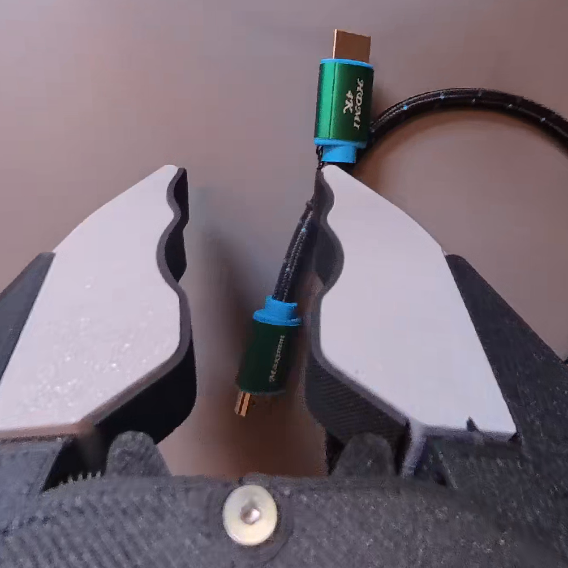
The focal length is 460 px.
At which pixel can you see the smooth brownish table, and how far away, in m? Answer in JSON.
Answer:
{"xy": [4, 13], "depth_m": 0.132}

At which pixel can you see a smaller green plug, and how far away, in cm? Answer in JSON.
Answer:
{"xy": [265, 360], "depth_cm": 15.5}

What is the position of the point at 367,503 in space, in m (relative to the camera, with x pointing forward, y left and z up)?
(0.057, -0.009, -0.023)

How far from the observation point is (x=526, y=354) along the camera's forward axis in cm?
7.9

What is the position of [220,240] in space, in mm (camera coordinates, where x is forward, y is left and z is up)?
(162, 23, 17)

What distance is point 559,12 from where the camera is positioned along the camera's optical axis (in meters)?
0.16

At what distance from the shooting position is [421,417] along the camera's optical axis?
0.07 metres

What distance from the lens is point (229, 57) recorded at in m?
0.15

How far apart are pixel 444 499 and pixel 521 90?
16.0 cm

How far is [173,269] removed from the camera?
0.341 ft

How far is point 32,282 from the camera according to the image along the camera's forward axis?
3.30 inches

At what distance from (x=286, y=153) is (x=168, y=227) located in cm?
7.4

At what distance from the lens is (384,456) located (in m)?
0.07

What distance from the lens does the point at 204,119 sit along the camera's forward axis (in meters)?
0.15
